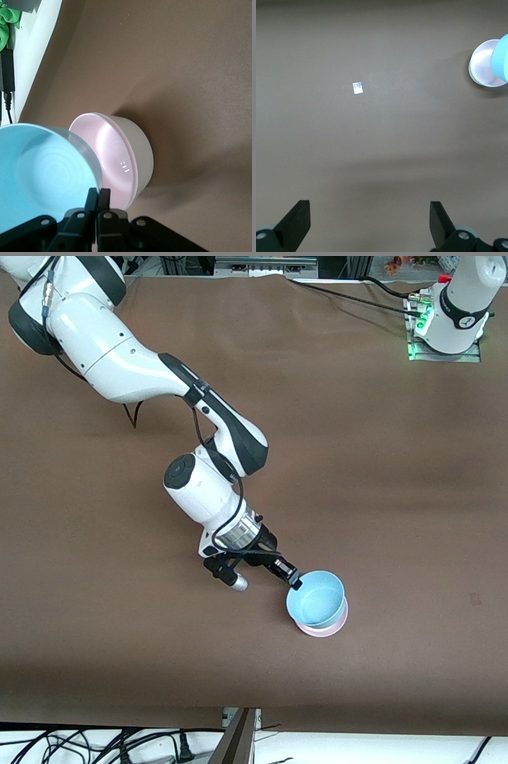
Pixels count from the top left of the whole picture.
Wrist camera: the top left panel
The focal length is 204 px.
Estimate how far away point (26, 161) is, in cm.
19.8
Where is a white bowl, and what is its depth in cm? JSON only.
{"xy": [140, 153], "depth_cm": 21.0}
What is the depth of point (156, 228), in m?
0.104
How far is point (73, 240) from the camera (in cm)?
8.9
